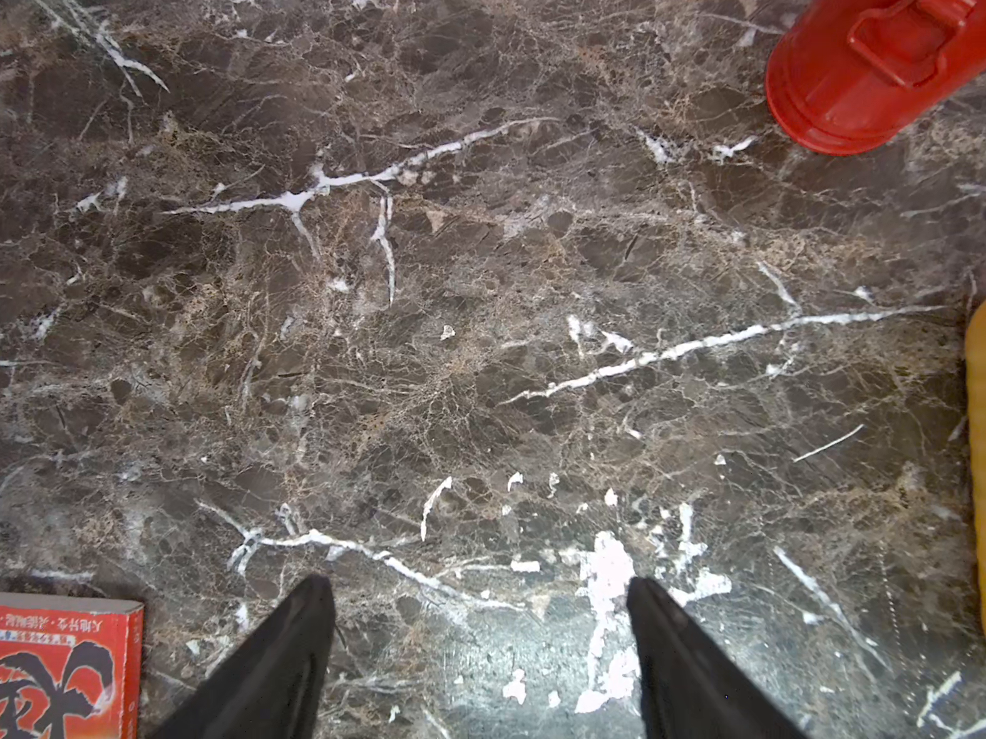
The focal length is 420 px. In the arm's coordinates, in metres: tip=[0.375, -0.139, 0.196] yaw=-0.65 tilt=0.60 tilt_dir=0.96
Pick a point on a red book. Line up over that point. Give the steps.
Red book: pixel (24, 667)
Spot straight below the gripper: (485, 484)
Error right in the picture ≈ -0.302 m
Error up in the picture ≈ -0.109 m
Picture right, in the arm's axes = (cos(yaw), sin(yaw)) = (cos(-0.65), sin(-0.65)) = (0.796, -0.605)
Picture up, in the arm's axes = (-sin(yaw), cos(yaw)) = (0.605, 0.796)
Move = error right × picture right + error up × picture up = -0.302 × (0.796, -0.605) + (-0.109) × (0.605, 0.796) = (-0.306, 0.096) m
Target = tip + move = (0.375, -0.139) + (-0.306, 0.096) = (0.069, -0.043) m
Distance to move = √((-0.306)² + 0.096²) = 0.321 m
Already lined up (within 0.02 m)? 0.321 ≥ 0.02, so no
